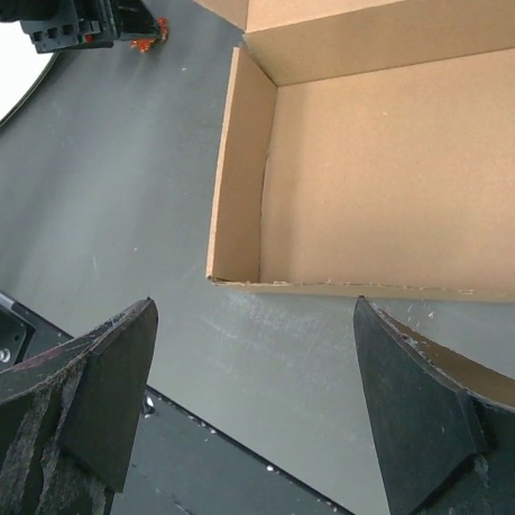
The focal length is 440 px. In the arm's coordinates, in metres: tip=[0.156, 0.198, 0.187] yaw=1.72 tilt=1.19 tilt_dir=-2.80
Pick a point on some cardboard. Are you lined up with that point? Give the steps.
Cardboard: at (461, 175)
Going straight down, the gripper lands at: (368, 342)
Error right in the picture ≈ 0.072 m
Error up in the picture ≈ 0.110 m
Picture right, in the arm's axes = (cos(yaw), sin(yaw)) = (cos(1.72), sin(1.72)) = (-0.149, 0.989)
Picture up, in the arm's axes = (-sin(yaw), cos(yaw)) = (-0.989, -0.149)
Move = error right × picture right + error up × picture up = 0.072 × (-0.149, 0.989) + 0.110 × (-0.989, -0.149) = (-0.120, 0.055) m
Goal = tip + move = (0.156, 0.198) + (-0.120, 0.055) = (0.036, 0.253) m
Length of the move = √((-0.120)² + 0.055²) = 0.132 m
Lined up (within 0.02 m)? 0.132 ≥ 0.02, so no
